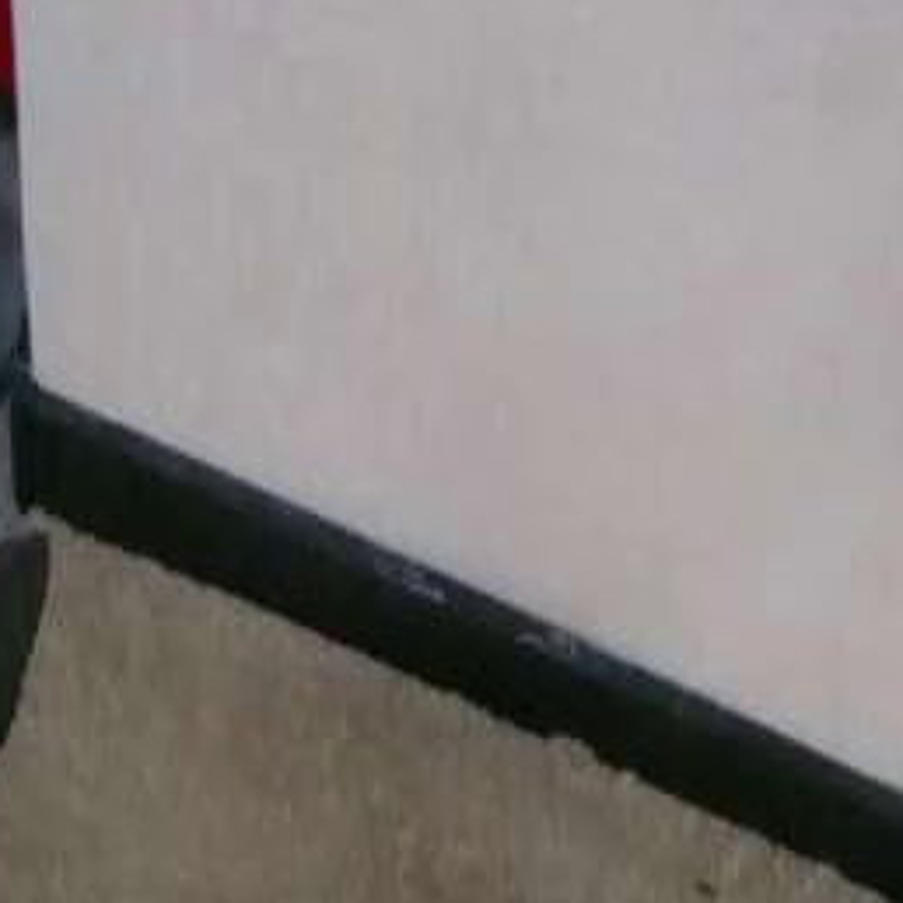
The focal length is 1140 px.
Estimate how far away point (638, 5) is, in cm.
32.0
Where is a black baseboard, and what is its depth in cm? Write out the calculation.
Pixel: (96, 474)
Edge pixels: (526, 726), (568, 634)
Size in pixels = sqrt((568 - 526)^2 + (726 - 634)^2) = 101 px
Physical size: about 4.6 cm
Depth = focal length * physical size / size in pixels = 1140 * 4.6 / 101 = 51.9 cm
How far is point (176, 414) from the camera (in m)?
0.466
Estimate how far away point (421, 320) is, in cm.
40.5
